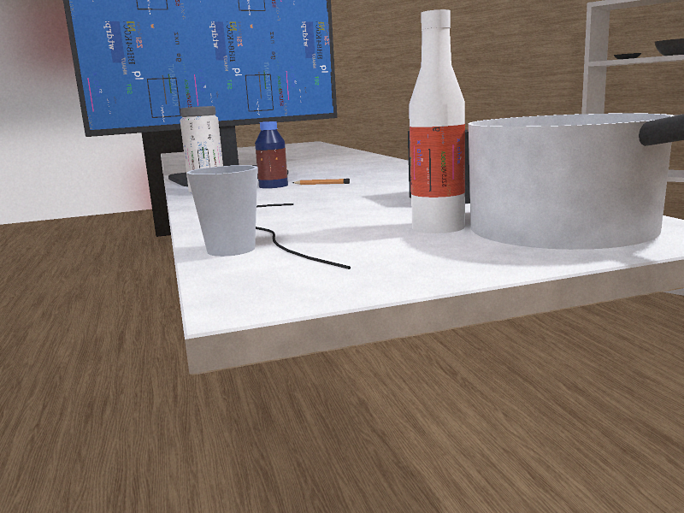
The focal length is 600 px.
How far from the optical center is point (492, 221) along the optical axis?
604 millimetres

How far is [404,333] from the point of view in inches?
17.90

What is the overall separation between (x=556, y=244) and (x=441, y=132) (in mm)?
167

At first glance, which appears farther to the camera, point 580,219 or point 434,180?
point 434,180

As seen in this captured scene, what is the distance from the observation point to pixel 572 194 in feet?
1.79

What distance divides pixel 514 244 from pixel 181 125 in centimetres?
63.3

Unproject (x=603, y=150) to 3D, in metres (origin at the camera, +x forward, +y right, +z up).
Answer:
(0.533, 0.234, 0.095)

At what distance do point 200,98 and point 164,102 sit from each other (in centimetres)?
7.1

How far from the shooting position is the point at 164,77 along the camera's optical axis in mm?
1142

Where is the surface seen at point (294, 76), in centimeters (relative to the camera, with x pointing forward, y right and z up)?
(126.2, -10.1, 38.1)

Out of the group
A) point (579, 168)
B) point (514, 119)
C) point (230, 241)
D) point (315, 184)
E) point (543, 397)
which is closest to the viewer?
point (579, 168)

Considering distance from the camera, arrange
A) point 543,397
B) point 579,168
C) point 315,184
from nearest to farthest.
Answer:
1. point 579,168
2. point 315,184
3. point 543,397

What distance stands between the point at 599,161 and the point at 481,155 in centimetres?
11.4

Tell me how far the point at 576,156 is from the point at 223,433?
4.266 feet

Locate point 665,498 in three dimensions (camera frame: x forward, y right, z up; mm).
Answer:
(1243, 676, -506)

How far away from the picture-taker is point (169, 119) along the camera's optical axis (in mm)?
1162

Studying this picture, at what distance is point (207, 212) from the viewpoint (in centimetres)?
59.4

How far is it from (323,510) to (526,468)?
0.48 metres

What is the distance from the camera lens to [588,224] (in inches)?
21.75

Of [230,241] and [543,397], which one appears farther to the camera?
[543,397]

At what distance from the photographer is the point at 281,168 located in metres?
1.05

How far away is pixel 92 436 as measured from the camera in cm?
160.4
